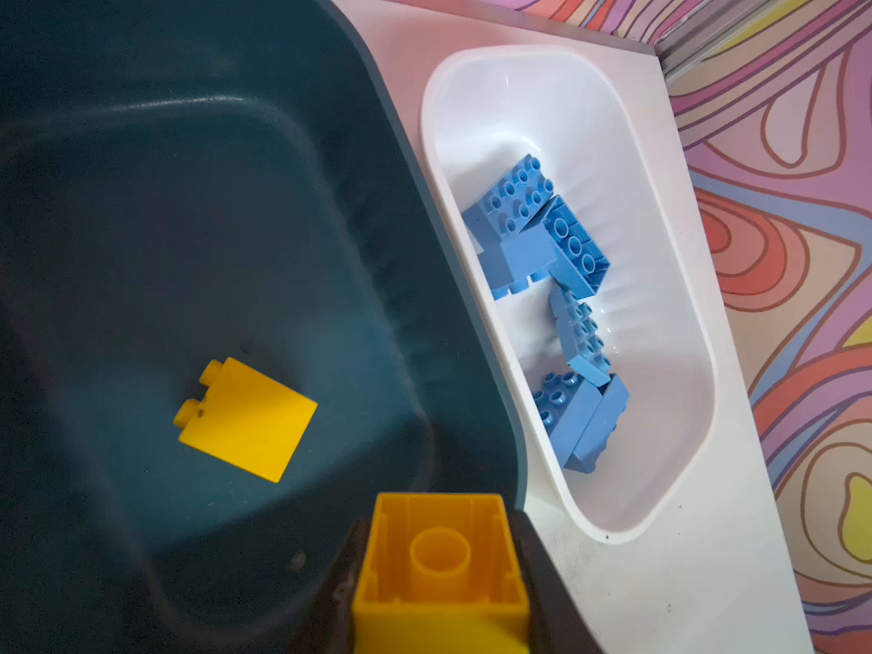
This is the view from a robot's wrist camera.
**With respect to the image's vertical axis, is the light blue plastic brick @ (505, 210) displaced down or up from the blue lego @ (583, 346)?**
Up.

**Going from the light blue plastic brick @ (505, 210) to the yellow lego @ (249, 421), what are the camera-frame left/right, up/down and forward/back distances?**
0.117m left, 0.103m down and 0.095m back.

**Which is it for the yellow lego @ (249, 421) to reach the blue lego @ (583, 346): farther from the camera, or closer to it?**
Farther.

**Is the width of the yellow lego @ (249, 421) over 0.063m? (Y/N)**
N.

